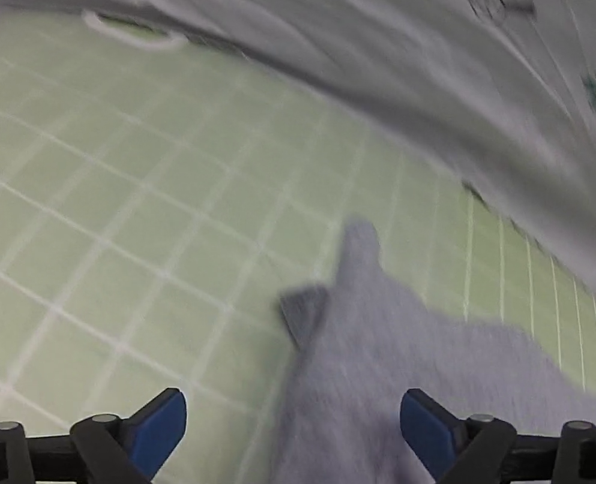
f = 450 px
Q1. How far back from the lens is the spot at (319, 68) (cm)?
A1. 37.5 cm

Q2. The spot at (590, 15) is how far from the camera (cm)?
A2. 26.8 cm

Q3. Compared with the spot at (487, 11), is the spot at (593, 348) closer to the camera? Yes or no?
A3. no

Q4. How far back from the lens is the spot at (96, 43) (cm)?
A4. 31.0 cm

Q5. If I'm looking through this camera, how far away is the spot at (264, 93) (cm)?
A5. 35.0 cm

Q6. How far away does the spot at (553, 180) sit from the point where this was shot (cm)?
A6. 37.1 cm

